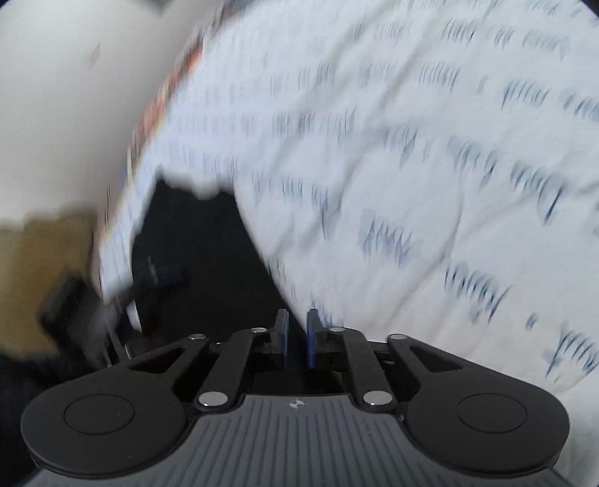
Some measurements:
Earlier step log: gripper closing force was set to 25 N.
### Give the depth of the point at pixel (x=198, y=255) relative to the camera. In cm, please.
About 29.4 centimeters.

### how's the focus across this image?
Soft overall, with the left background very blurry.

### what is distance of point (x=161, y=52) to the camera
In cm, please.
Around 153.4 centimeters.

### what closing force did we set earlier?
The closing force was set to 25 N.

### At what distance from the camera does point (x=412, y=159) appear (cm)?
The depth is 15.6 centimeters.

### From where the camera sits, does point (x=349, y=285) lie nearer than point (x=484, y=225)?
No

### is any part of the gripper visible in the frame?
Yes, along the bottom edge.

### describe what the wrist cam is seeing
A dark gripper sits over white wrinkled fabric with blue pen-like marks, next to a black cloth-like item and a blurry background on the left.

